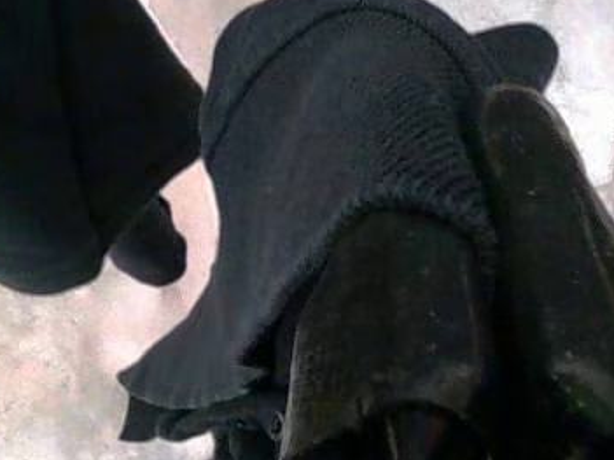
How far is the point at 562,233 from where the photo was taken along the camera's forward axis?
0.202 ft

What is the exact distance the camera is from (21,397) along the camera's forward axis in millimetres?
664

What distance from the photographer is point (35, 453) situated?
25.75 inches

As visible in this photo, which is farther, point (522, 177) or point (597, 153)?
point (597, 153)

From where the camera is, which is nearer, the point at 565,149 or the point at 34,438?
the point at 565,149

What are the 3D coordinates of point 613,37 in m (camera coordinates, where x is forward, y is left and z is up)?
(0.775, -0.346, 0.218)

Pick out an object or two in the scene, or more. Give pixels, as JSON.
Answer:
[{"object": "bunched black garment", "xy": [341, 119]}]

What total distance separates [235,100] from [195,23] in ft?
2.190

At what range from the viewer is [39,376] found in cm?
66.9

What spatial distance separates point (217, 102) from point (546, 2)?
746 millimetres

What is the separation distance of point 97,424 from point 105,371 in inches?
1.80

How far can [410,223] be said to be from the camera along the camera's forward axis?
0.204ft

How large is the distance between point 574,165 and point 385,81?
25 mm

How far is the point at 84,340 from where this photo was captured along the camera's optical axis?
2.223ft

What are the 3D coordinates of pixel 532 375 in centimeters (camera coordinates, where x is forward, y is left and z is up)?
(5.8, -1.8, -1.2)

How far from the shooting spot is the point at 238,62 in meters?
0.133

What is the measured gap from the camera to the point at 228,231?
0.452ft

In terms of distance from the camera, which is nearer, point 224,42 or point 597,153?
point 224,42
